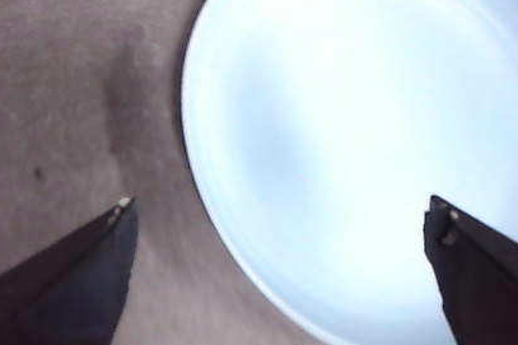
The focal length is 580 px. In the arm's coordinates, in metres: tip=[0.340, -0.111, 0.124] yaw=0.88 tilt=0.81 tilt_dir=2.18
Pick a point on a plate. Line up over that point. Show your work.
Plate: pixel (369, 73)
Where the gripper would land: (205, 277)
Offset right in the image ~ 0.076 m
Offset up in the image ~ 0.100 m
Image right, in the arm's axes = (cos(yaw), sin(yaw)) = (cos(0.88), sin(0.88)) = (0.637, 0.771)
Image up, in the arm's axes = (-sin(yaw), cos(yaw)) = (-0.771, 0.637)
Move = offset right * image right + offset up * image up = 0.076 * (0.637, 0.771) + 0.100 * (-0.771, 0.637) = (-0.029, 0.122) m
Target = tip + move = (0.340, -0.111) + (-0.029, 0.122) = (0.311, 0.011) m
Distance to move = sqrt((-0.029)**2 + 0.122**2) = 0.125 m
Already lined up (within 0.02 m)? 0.125 >= 0.02, so no
